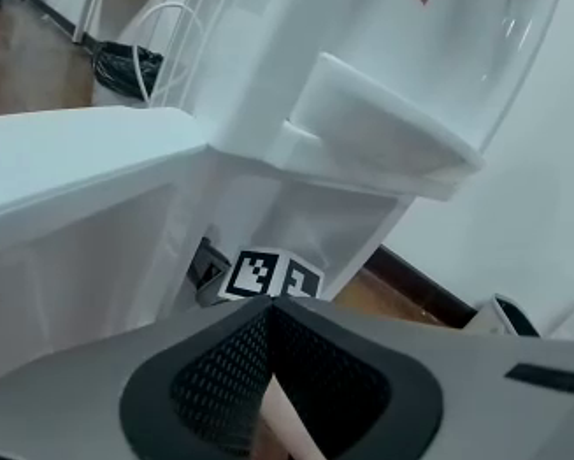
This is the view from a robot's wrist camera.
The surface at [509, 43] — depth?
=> 17.2 centimeters.
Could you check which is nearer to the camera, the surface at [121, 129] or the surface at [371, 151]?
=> The surface at [121, 129].
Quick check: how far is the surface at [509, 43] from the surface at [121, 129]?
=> 32.8 centimeters.
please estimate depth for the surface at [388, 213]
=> 30.8 centimeters.
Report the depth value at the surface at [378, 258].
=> 84.1 centimeters.
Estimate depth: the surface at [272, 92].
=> 9.9 centimeters.
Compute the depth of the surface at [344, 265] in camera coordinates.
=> 36.6 centimeters.
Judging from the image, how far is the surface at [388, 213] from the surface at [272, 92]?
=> 24.8 centimeters.
